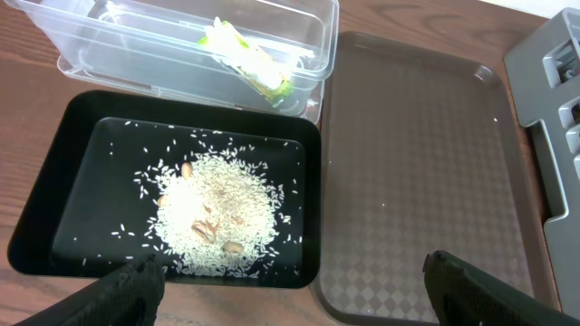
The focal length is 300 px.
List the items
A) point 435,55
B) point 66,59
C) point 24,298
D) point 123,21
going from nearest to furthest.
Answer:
point 24,298
point 66,59
point 123,21
point 435,55

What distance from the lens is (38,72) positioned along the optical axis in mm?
353

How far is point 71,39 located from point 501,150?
0.574 meters

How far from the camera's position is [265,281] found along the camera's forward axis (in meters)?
0.306

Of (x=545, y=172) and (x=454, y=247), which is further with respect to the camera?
(x=545, y=172)

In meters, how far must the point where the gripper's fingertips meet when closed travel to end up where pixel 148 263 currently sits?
0.043

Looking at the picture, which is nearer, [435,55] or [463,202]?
[463,202]

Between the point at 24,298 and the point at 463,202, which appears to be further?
the point at 463,202

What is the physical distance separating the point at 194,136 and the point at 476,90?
17.47 inches

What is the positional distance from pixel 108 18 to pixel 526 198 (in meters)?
0.631

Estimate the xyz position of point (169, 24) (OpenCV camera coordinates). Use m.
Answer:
(-0.174, -0.197, 0.414)

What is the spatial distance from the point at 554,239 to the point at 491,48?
0.343m

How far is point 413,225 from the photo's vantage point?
36.3 centimetres

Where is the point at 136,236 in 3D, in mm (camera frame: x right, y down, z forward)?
(-159, 75, 298)

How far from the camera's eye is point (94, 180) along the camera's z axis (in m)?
0.312

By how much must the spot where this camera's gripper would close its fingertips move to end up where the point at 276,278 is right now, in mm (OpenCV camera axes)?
(-15, 87, 214)

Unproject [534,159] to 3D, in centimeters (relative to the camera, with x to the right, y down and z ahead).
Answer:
(36.8, -0.6, 44.3)

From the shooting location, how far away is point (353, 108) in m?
0.415

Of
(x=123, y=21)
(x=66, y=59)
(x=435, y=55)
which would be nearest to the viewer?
(x=66, y=59)

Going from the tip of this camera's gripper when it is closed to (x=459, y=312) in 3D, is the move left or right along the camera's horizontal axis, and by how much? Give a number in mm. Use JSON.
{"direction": "right", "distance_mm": 47}

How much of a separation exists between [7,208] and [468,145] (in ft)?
1.845

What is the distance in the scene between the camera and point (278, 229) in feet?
1.080

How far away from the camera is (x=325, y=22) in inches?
14.34

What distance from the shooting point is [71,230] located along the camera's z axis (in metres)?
0.289

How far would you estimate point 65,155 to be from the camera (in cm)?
29.6

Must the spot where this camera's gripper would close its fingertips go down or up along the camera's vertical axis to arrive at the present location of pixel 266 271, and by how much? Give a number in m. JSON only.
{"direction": "down", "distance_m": 0.080}

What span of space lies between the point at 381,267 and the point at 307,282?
0.099m
